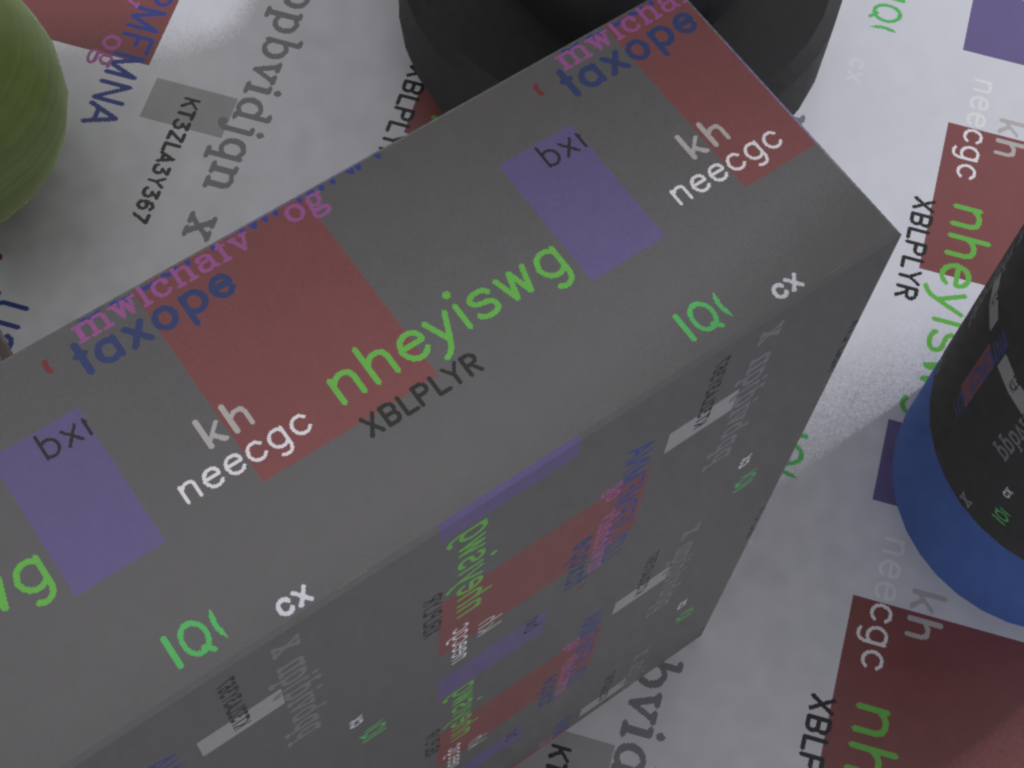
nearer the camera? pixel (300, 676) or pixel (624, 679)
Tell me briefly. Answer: Of pixel (300, 676) and pixel (624, 679), the shallower in depth is pixel (300, 676).
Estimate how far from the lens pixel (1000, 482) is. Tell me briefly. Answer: From where the picture was taken, pixel (1000, 482) is about 41.1 centimeters away.
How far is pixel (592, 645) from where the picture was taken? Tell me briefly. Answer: The depth of pixel (592, 645) is 37.4 centimeters.
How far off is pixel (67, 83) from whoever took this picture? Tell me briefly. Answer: Pixel (67, 83) lies at roughly 52.7 centimeters from the camera.
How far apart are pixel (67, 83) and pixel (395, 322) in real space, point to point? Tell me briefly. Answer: Between pixel (67, 83) and pixel (395, 322), the distance is 31.4 centimeters.
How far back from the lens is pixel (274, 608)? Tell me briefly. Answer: The estimated depth of pixel (274, 608) from the camera is 23.1 centimeters.
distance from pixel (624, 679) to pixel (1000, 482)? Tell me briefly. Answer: The distance of pixel (624, 679) from pixel (1000, 482) is about 10.9 centimeters.
